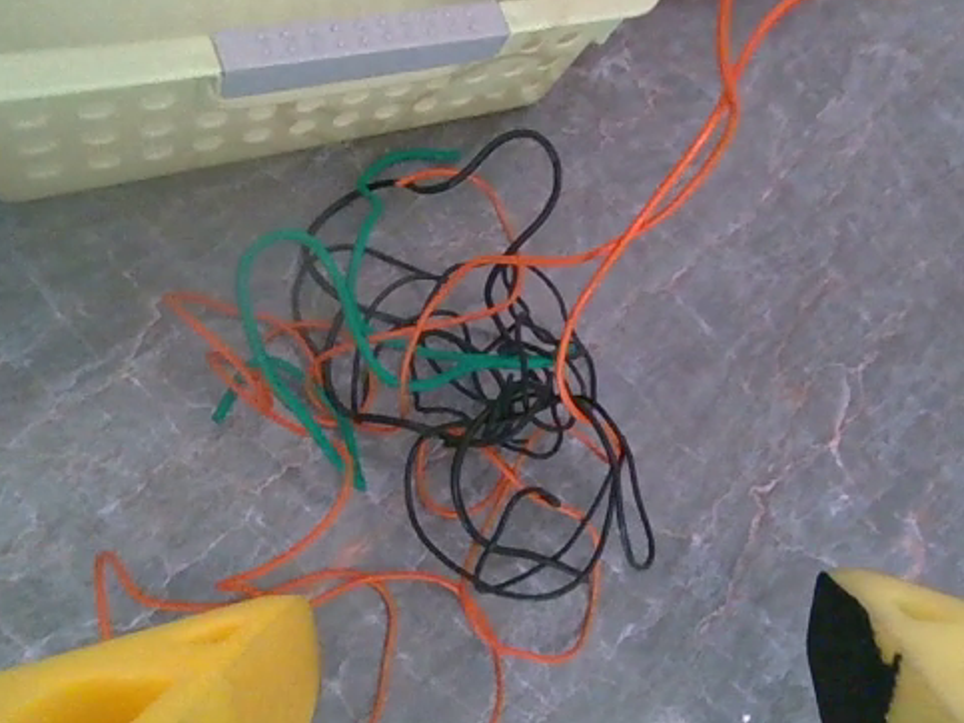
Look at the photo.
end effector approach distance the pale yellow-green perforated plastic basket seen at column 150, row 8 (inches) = 8
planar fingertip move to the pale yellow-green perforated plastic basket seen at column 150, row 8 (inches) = left by 5, then up by 2
